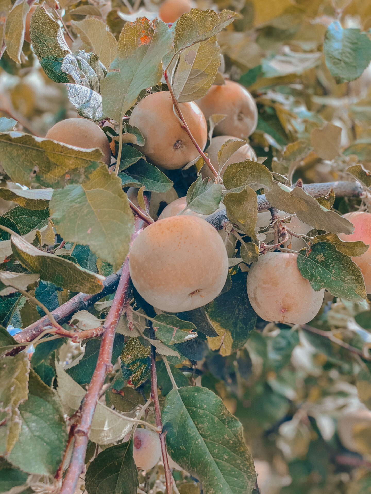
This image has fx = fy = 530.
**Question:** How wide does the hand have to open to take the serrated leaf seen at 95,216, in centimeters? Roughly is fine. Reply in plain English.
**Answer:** The estimated width of the serrated leaf seen at 95,216 is 5 centimeters.

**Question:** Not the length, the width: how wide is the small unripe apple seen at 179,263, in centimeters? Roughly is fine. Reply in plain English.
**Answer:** To grasp the small unripe apple seen at 179,263, the gripper must open about 7 centimeters.

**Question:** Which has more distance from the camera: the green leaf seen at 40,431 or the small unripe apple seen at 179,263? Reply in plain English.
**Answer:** Of the small unripe apple seen at 179,263 and the green leaf seen at 40,431, the camera is farther from the small unripe apple.

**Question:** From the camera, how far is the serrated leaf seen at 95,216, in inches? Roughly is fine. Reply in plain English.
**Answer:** The estimated depth of the serrated leaf seen at 95,216 from the camera is 13 inches.

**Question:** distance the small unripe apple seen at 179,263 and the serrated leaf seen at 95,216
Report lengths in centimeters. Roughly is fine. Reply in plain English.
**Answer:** Measured point to point, the small unripe apple seen at 179,263 and the serrated leaf seen at 95,216 are 7 centimeters apart.

